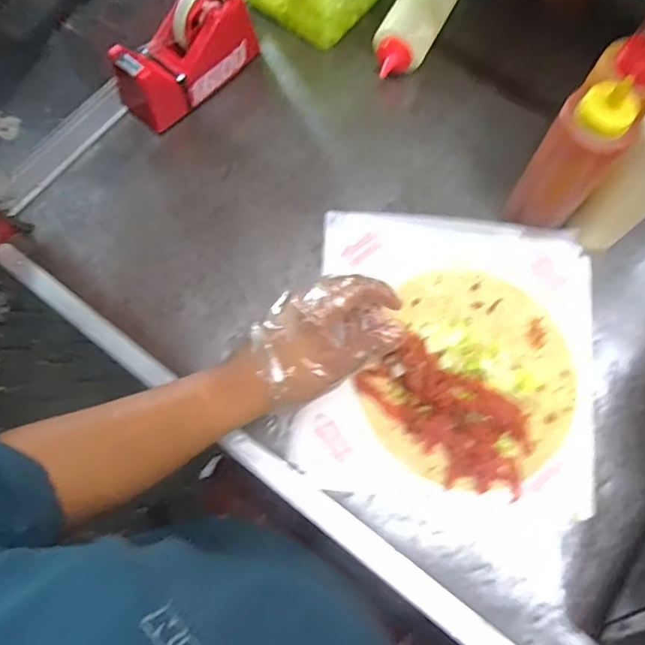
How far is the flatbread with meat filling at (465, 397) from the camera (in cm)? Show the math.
Opposite edges: (355, 376), (542, 465)
Physical size ≈ 19.1 cm
Size in pixels = sqrt((542 - 355)^2 + (465 - 376)^2) = 207 px
Focal length ≈ 540 px
Depth = focal length * physical size / size in pixels = 540 * 19.1 / 207 = 49.8 cm
